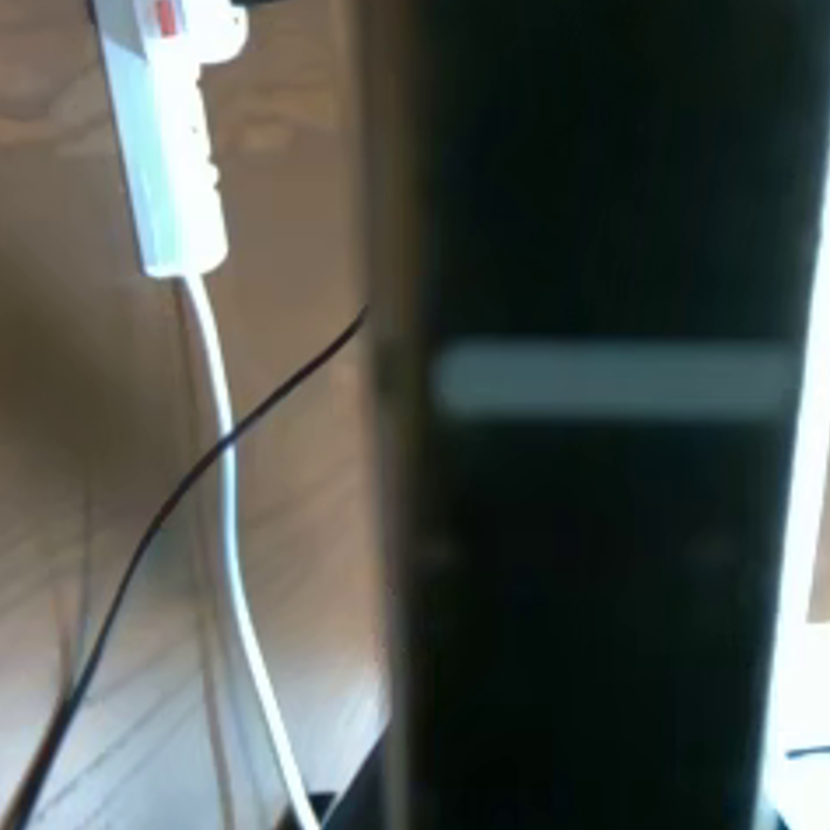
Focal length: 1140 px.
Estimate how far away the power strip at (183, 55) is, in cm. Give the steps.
Actual span ≈ 6.4 cm
Opposite edges: (108, 70), (242, 44)
Span in pixels = √((242 - 108)² + (70 - 44)²) = 136 px
Distance from the camera = focal length · actual span / span in pixels = 1140 · 6.4 / 136 = 53.6 cm
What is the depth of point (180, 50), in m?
0.542
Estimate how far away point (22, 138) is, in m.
0.466
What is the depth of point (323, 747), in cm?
71.3
